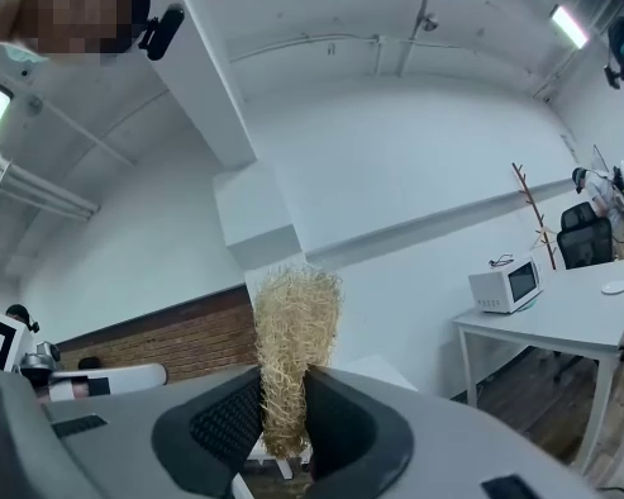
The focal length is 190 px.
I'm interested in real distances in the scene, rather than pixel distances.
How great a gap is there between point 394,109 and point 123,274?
9.043 ft

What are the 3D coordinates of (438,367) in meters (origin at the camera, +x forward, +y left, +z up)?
(1.107, -0.931, -0.808)

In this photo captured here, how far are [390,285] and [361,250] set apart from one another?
0.311 metres

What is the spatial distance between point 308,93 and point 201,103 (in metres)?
1.271

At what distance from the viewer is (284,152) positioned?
4.507 feet

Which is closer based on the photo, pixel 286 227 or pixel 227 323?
pixel 286 227

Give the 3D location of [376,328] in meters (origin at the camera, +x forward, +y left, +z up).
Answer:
(1.189, -0.438, -0.514)

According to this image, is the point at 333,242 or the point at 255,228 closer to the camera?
the point at 255,228

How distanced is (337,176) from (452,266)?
3.468 feet

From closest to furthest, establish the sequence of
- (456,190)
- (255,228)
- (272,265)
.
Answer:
1. (255,228)
2. (272,265)
3. (456,190)

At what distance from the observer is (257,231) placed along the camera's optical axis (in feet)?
3.370

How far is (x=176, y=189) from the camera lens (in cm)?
134.4

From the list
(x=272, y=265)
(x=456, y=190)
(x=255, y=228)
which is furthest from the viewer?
(x=456, y=190)

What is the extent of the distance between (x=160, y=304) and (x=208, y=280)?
46.3 centimetres

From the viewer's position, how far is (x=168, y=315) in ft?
4.033

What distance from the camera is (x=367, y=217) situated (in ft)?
4.002

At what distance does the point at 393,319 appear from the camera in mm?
1201

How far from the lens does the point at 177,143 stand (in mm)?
1482

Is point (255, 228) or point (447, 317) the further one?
point (447, 317)

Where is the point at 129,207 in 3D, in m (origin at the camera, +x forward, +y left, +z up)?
(1.331, 1.685, 0.454)

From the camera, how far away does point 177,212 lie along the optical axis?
4.234 ft

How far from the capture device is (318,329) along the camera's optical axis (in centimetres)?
9.8

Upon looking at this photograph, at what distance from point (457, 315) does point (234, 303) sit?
162.5cm
